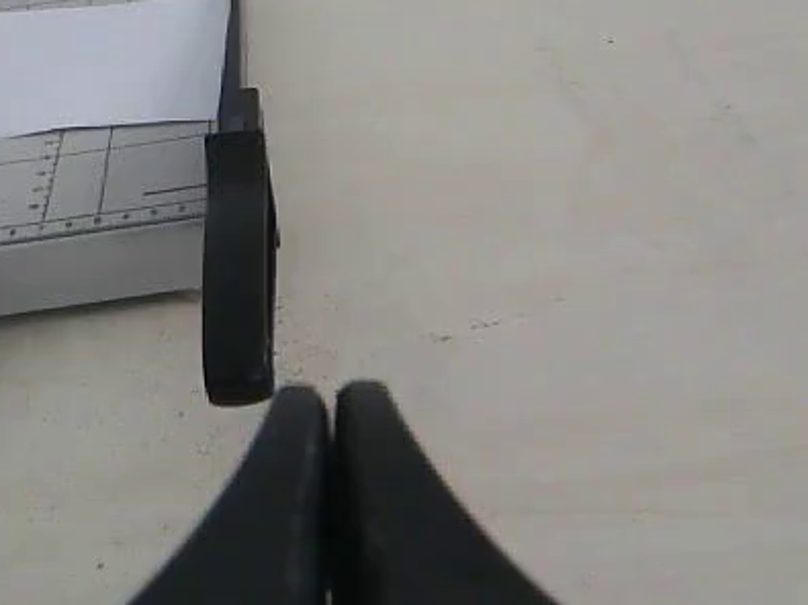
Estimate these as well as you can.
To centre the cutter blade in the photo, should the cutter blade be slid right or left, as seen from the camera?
Right
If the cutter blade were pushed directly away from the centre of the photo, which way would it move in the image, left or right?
Left
